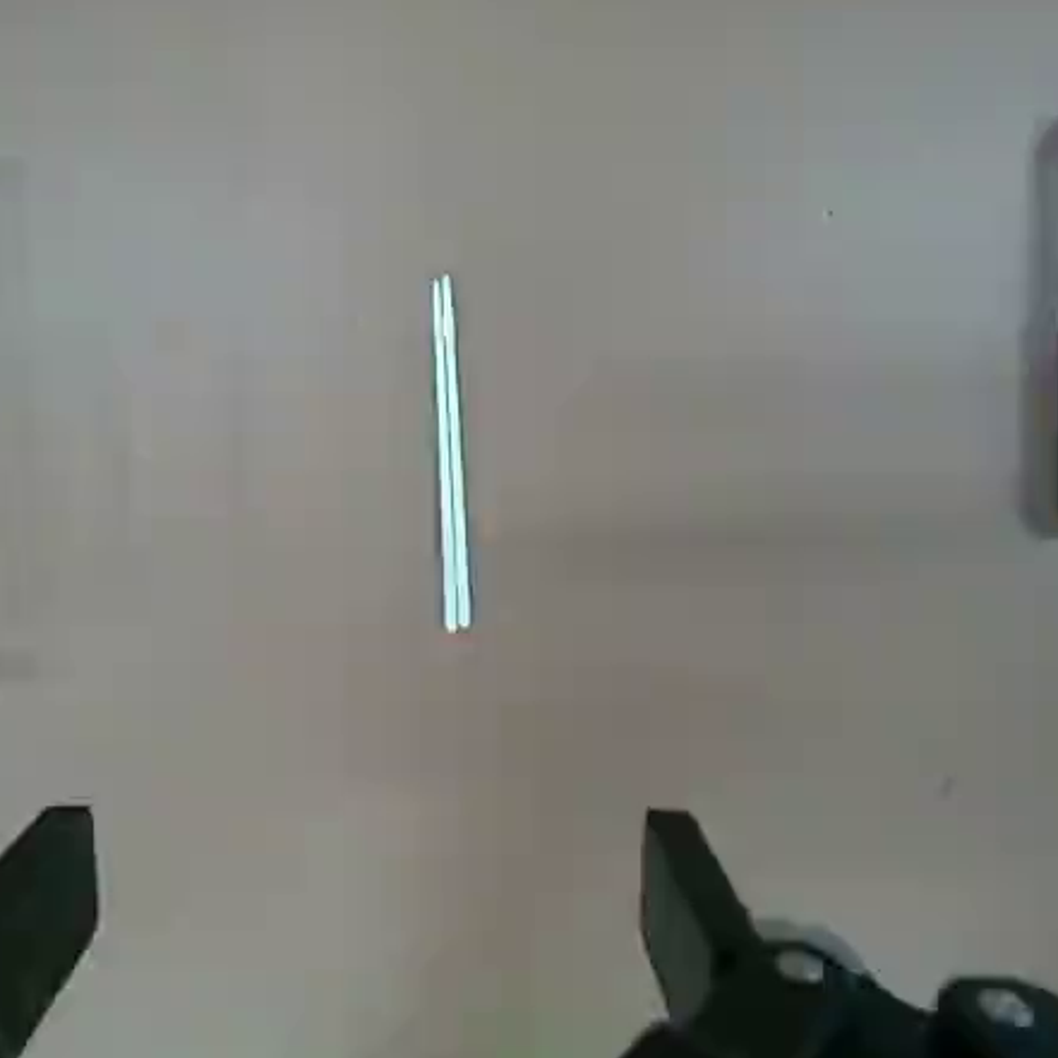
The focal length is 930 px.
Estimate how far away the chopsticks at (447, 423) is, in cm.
60.5
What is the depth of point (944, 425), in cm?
59.3
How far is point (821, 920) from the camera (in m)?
0.67
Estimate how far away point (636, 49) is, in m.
0.55
